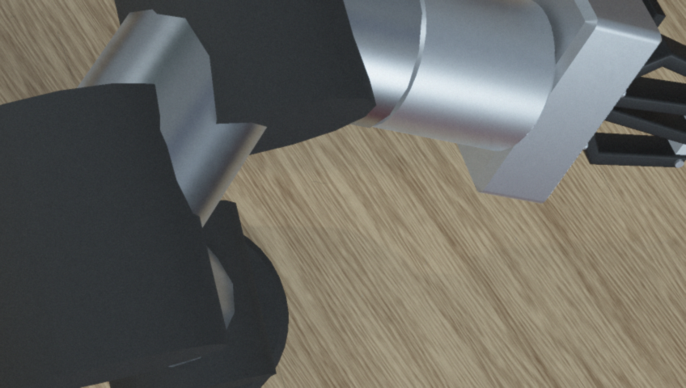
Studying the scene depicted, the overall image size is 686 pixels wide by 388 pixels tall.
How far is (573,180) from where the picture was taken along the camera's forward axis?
1.193 metres

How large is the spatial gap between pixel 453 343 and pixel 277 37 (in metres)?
0.501

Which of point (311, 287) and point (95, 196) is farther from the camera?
point (311, 287)

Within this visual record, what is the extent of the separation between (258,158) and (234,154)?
1.549 feet

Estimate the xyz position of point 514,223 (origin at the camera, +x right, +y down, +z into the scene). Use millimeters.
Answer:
(113, 20, 1189)

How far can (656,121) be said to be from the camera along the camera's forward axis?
0.868 metres

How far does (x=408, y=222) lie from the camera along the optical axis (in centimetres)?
118.9

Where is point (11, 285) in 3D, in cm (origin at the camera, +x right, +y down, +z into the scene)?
(-12.4, 3.4, 67.2)

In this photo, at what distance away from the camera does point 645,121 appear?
86.4 cm

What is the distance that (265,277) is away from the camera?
1149mm

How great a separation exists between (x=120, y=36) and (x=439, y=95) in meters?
0.142

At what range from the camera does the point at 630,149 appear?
88.3 cm

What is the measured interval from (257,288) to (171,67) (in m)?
0.453

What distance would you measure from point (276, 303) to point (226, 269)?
4.60 inches

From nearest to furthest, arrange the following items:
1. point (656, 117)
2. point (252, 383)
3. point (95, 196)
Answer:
point (95, 196), point (656, 117), point (252, 383)

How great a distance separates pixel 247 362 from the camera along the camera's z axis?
1029mm

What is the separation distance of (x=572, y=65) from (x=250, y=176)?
428 millimetres

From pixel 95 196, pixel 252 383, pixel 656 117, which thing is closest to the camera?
pixel 95 196

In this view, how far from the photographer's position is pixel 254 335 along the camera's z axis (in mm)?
1039

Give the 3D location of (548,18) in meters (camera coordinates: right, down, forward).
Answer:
(0.092, -0.079, 0.808)

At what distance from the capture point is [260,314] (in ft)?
3.480

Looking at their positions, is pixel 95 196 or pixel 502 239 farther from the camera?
pixel 502 239
